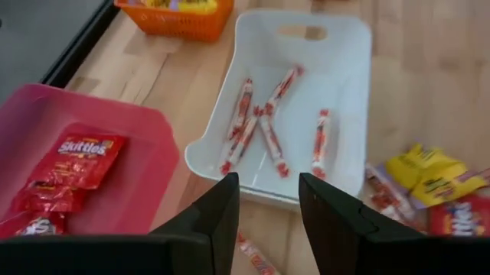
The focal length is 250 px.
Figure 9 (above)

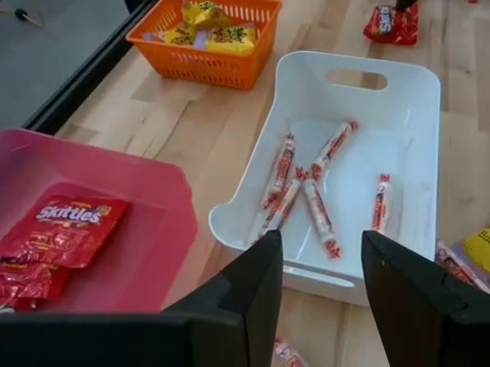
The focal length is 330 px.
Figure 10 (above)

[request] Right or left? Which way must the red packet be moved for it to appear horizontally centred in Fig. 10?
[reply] right
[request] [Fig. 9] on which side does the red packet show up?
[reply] left
